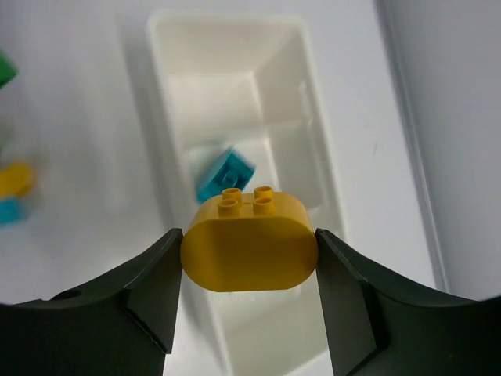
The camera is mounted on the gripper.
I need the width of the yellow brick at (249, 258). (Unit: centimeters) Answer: about 5.7 cm
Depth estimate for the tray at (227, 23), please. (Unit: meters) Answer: about 0.247 m
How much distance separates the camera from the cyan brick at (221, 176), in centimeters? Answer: about 28.4 cm
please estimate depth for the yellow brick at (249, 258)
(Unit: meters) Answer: about 0.134 m
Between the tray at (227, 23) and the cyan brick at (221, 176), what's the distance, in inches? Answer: about 5.0 in
